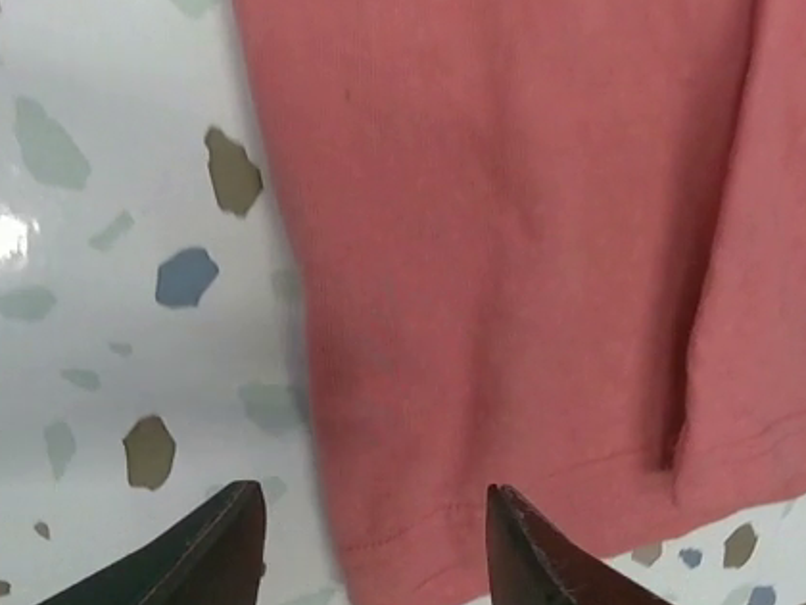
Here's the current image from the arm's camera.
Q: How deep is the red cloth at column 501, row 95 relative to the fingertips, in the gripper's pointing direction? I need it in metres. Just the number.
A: 0.084
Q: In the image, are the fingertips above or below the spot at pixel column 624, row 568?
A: above
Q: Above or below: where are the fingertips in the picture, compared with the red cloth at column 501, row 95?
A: below
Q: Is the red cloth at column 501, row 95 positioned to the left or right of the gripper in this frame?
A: right
